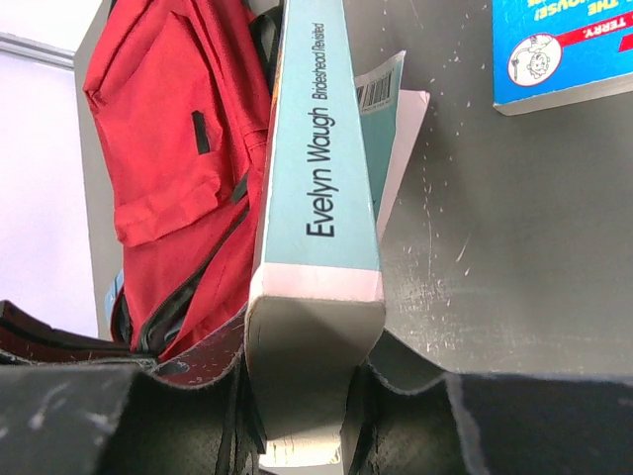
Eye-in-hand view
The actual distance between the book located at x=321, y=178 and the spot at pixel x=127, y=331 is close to 49 centimetres.
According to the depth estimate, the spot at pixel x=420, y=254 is 25 centimetres from the camera.
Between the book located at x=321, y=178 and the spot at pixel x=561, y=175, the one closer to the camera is the book located at x=321, y=178.
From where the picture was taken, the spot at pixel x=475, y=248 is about 22 centimetres away.
